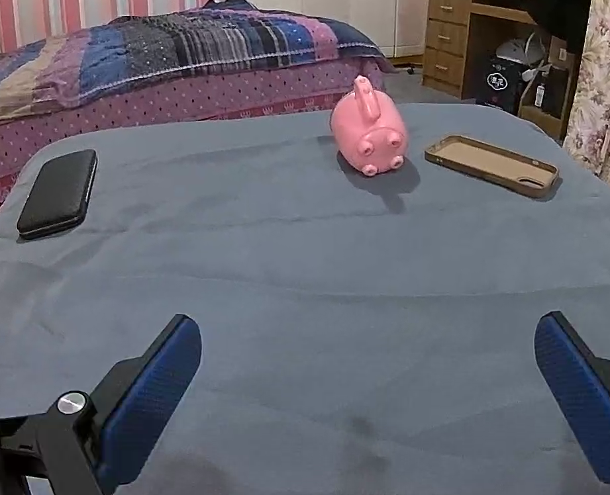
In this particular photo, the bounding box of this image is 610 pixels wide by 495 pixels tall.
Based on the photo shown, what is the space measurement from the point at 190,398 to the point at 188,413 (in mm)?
11

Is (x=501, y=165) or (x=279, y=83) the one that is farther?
(x=279, y=83)

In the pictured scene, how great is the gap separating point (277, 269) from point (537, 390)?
199 mm

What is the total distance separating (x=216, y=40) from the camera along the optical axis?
3.741ft

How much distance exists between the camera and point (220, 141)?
49.5cm

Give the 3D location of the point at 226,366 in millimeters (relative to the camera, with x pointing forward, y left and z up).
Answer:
(238, 49, -72)

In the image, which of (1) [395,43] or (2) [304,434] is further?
(1) [395,43]

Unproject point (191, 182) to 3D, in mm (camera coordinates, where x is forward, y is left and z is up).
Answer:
(416, 120, 66)

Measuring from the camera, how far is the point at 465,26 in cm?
202.6

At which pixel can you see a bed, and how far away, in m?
(134, 61), 1.060 m

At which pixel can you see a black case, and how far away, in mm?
[59,194], 385 mm

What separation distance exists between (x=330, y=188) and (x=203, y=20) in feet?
4.632

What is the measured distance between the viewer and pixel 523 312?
0.252 m

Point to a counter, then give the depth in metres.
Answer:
(299, 312), 0.270 metres

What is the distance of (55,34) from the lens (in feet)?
7.393

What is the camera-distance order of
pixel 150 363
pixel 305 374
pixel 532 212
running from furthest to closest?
1. pixel 532 212
2. pixel 305 374
3. pixel 150 363

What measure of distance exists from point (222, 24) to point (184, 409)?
1337mm

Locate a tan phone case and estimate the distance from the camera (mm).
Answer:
(491, 165), 418 mm

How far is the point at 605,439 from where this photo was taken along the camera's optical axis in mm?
61

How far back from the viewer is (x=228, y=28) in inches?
46.88

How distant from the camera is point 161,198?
0.394 m
